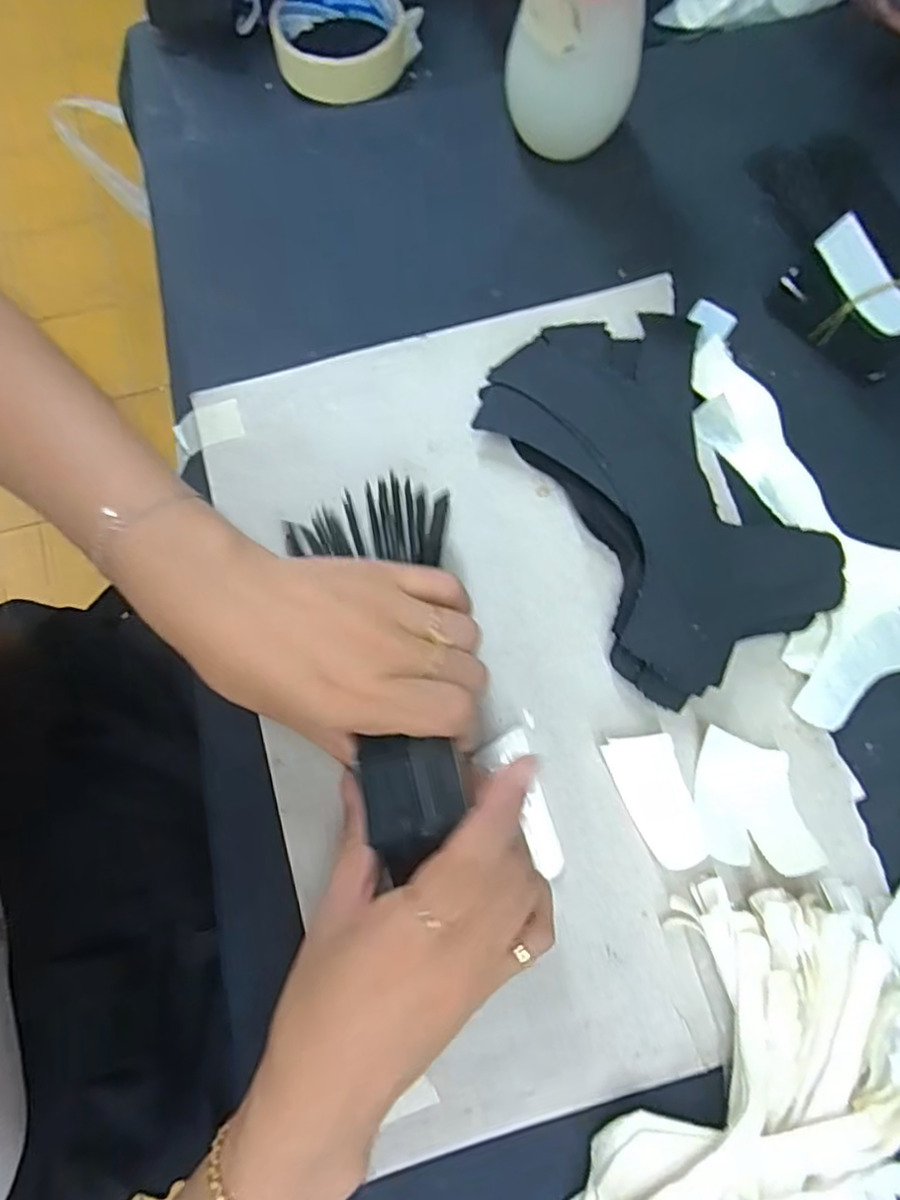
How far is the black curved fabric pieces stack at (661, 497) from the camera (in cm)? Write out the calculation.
Edges: (506, 359), (719, 685)
Actual size ≈ 20.2 cm
Size in the image = √((719 − 506)² + (685 − 359)²) = 389 px
Focal length ≈ 660 px
Depth = focal length × actual size / size in the image = 660 × 20.2 / 389 = 34.3 cm
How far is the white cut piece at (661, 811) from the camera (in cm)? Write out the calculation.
Edges: (633, 737), (679, 872)
Actual size ≈ 6.7 cm
Size in the image = √((679 − 633)² + (872 − 737)²) = 143 px
Depth = focal length × actual size / size in the image = 660 × 6.7 / 143 = 30.9 cm
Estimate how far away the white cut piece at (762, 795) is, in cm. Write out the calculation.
Edges: (719, 728), (774, 869)
Actual size ≈ 7.0 cm
Size in the image = √((774 − 719)² + (869 − 728)²) = 151 px
Depth = focal length × actual size / size in the image = 660 × 7.0 / 151 = 30.6 cm
